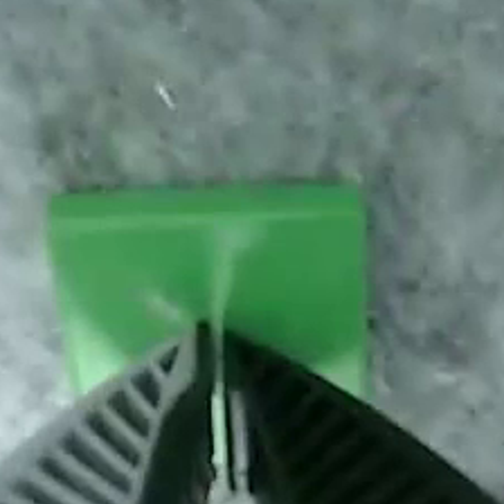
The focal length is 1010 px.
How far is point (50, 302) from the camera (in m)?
0.113
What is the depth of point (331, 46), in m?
0.100
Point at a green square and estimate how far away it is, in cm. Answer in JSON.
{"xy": [264, 262], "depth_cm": 11.1}
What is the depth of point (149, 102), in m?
0.103
